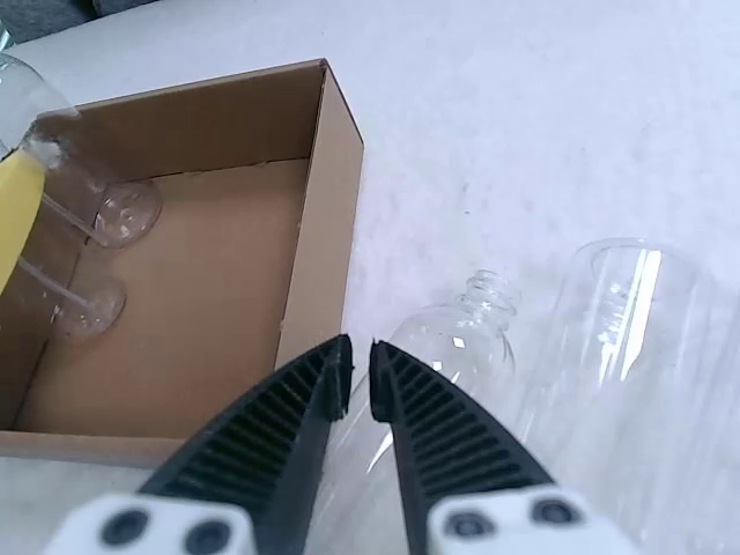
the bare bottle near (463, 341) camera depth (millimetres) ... 200
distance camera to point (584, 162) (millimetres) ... 225
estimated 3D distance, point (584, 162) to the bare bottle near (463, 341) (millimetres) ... 96
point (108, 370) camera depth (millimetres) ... 244
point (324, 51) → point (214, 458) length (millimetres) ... 273
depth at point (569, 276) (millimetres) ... 200
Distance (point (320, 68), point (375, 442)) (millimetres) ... 148
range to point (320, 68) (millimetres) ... 213
